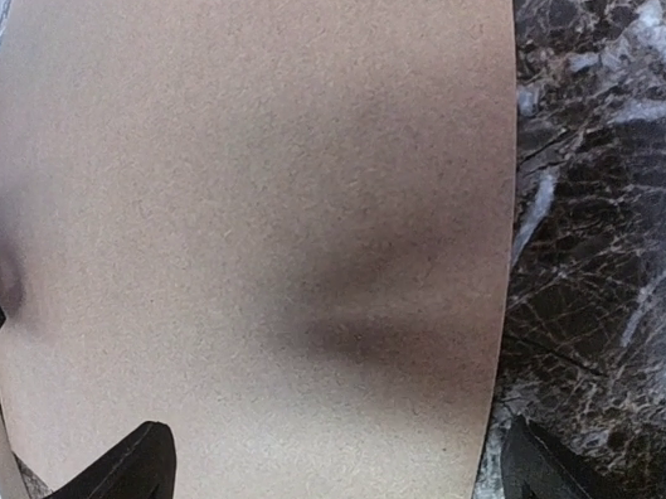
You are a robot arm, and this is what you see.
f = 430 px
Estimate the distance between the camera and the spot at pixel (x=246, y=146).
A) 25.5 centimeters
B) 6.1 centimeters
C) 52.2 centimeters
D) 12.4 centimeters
D

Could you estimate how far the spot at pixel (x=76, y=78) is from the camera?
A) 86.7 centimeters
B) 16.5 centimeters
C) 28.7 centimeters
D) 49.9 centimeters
B

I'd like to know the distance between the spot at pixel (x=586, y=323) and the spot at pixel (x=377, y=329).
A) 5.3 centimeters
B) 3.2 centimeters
A

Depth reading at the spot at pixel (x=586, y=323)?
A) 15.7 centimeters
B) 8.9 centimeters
B

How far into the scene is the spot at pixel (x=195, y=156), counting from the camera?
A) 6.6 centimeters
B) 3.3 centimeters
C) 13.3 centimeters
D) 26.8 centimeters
C

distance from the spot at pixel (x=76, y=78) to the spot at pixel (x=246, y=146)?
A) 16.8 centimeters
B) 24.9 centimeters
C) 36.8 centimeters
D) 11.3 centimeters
D

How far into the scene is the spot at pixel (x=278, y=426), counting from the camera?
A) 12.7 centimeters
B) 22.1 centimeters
A

